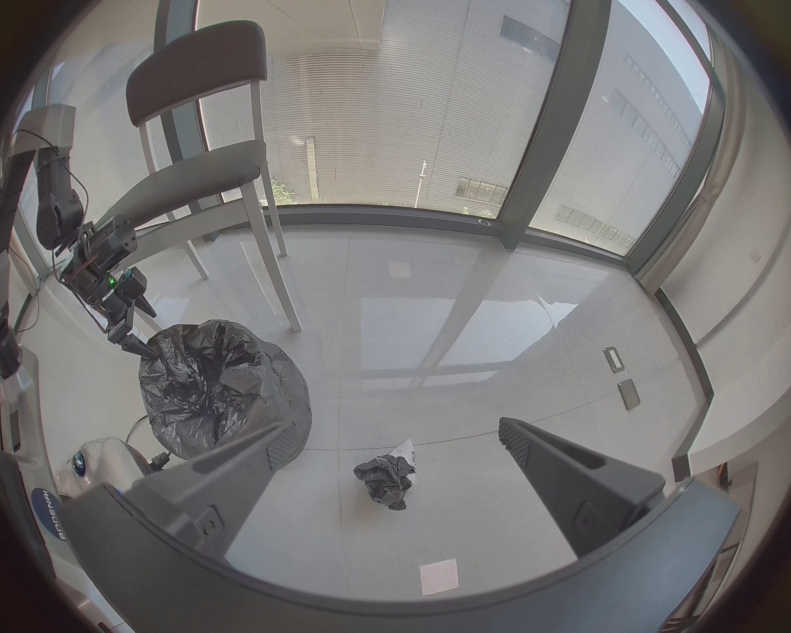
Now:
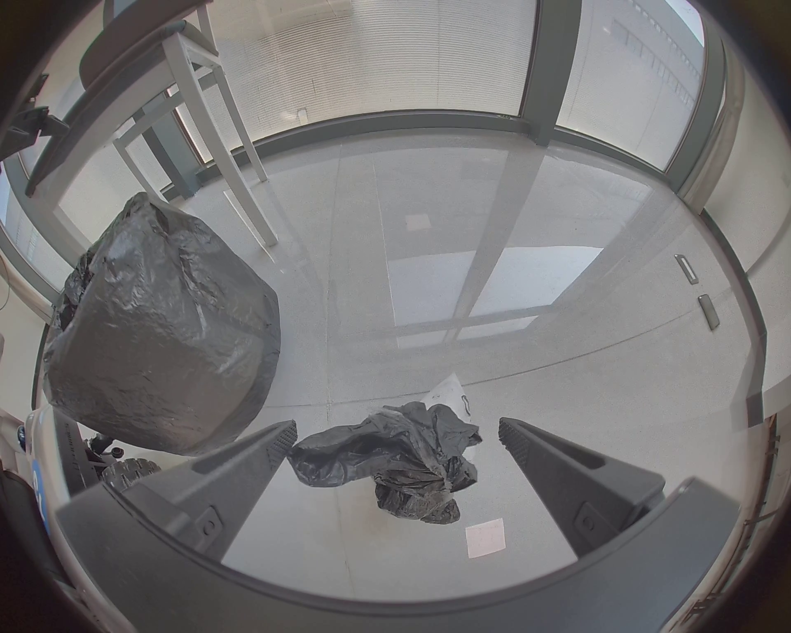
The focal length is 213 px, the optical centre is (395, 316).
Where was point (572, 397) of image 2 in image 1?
[477, 457]
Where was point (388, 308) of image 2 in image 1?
[375, 396]
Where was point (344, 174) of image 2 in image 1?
[351, 273]
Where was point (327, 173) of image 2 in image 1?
[337, 267]
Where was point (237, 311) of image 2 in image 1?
[302, 404]
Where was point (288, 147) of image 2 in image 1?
[304, 222]
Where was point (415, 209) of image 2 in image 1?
[399, 322]
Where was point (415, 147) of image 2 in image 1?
[407, 252]
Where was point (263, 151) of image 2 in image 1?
[284, 220]
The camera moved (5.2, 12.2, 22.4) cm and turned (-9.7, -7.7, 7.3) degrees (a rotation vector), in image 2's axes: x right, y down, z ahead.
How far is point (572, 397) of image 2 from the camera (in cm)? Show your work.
Match in image 1: (477, 457)
Lens distortion: too large to triangulate
Depth ≈ 22.9 cm
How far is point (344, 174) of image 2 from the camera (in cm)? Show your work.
Match in image 1: (351, 273)
Lens distortion: too large to triangulate
Depth ≈ 51.1 cm
